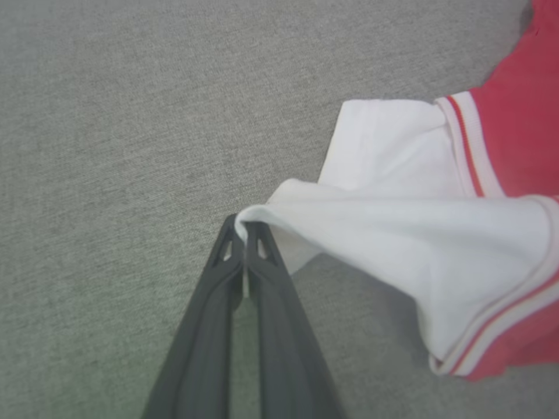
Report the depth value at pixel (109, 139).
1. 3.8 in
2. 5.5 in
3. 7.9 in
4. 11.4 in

2

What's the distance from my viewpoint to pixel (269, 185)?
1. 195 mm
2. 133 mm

2

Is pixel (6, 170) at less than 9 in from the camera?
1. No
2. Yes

2

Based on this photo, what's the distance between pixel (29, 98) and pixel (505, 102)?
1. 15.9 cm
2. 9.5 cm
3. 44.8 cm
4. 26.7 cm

4

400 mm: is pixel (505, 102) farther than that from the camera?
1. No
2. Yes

1

